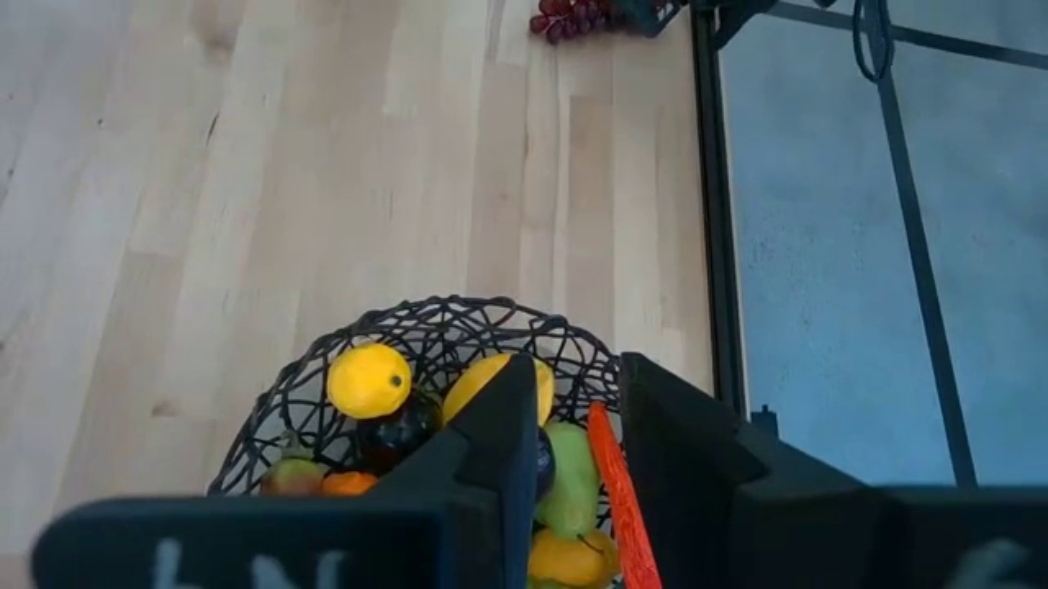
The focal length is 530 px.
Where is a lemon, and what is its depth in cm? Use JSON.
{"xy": [370, 378], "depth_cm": 34.0}
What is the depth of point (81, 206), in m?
0.433
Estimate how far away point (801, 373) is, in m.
1.431
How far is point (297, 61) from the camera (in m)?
0.508
